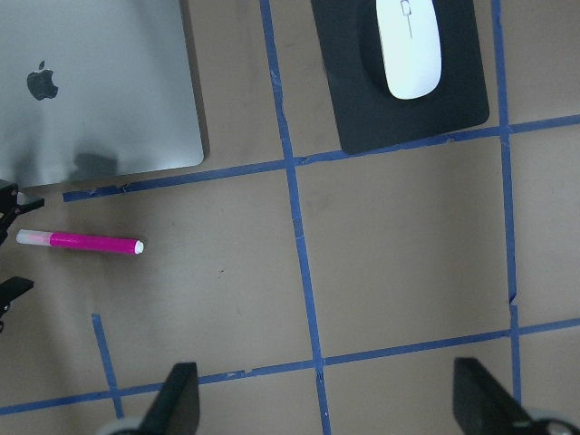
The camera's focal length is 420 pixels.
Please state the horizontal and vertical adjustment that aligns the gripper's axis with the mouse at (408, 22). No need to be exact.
Right: 10cm, up: 22cm
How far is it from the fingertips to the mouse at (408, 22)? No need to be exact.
Approximately 37cm
